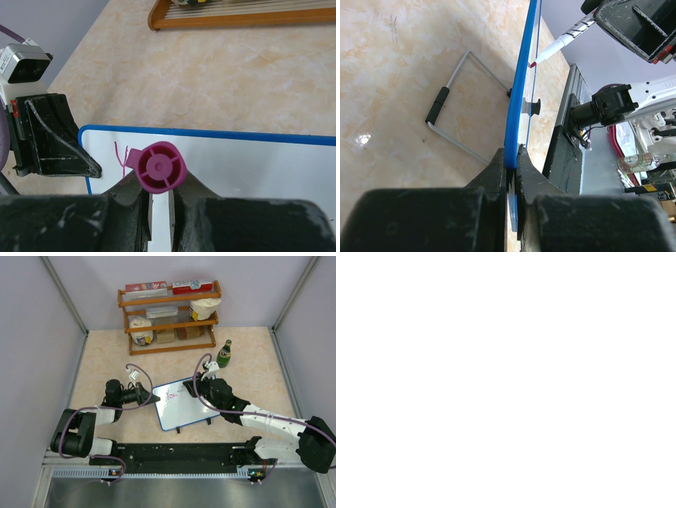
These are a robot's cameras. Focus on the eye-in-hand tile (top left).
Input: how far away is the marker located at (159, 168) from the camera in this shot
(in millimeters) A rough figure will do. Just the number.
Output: 75
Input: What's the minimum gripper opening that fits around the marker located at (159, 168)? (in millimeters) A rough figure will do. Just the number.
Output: 17
